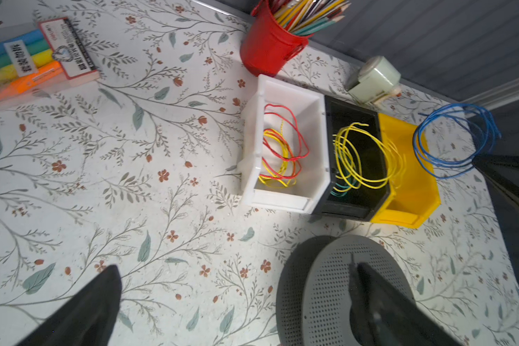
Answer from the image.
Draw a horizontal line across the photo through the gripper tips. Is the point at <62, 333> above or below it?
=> The point at <62, 333> appears below the gripper tips in the photo.
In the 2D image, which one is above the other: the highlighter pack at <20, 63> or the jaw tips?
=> The highlighter pack at <20, 63> appears above the jaw tips in the 2D image.
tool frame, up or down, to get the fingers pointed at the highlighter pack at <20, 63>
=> Move the gripper up.
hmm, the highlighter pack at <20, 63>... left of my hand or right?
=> My answer: left.
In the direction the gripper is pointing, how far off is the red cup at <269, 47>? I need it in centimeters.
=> 35.6 cm from the fingertips.
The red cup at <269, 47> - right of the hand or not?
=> yes
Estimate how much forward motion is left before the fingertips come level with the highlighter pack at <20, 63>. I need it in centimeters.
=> It's 25.5 cm.
